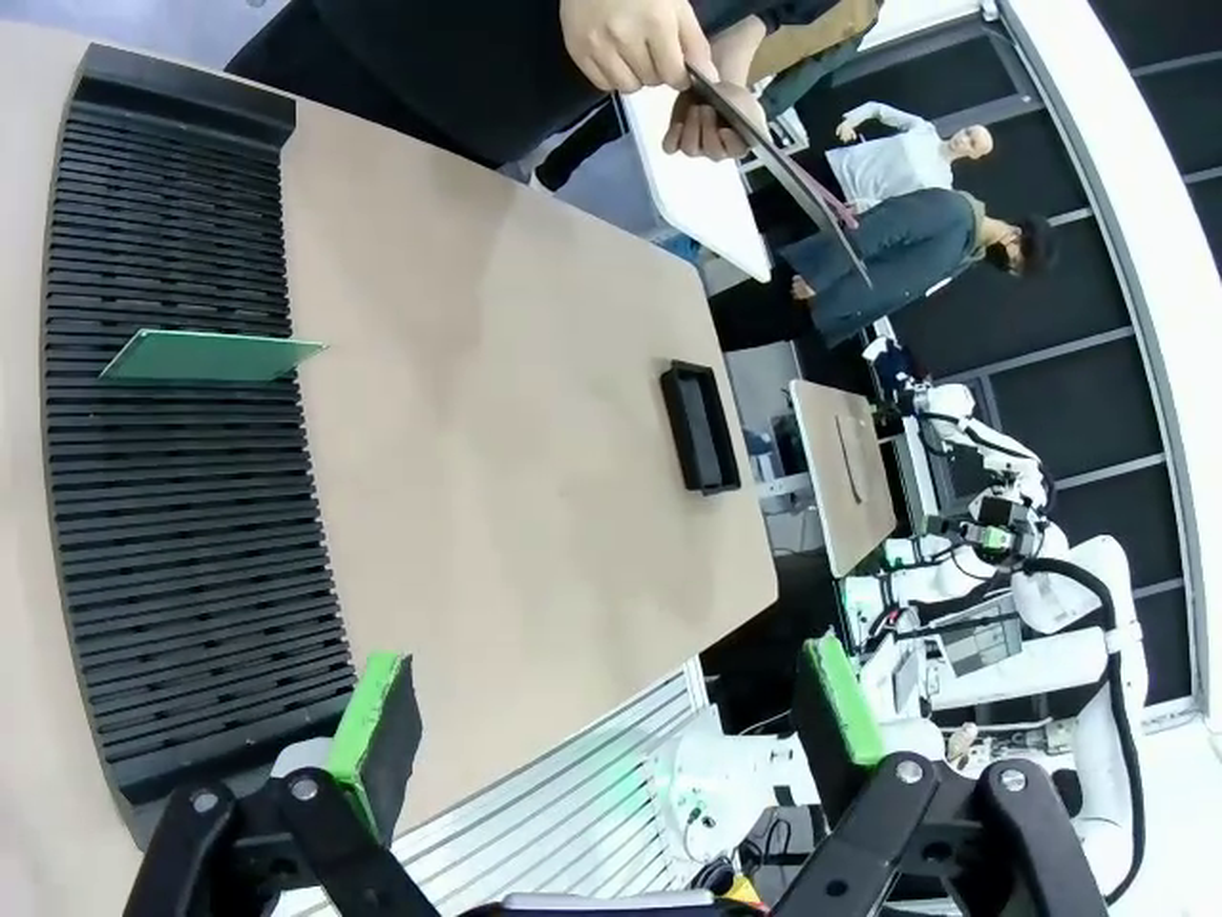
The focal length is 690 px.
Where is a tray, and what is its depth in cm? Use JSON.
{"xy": [701, 426], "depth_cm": 99.9}
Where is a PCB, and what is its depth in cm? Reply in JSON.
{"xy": [212, 356], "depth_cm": 34.2}
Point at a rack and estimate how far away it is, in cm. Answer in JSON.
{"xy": [193, 497], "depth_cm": 34.9}
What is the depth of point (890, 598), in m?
1.997
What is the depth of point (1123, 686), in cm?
73.2
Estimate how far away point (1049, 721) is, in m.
4.201
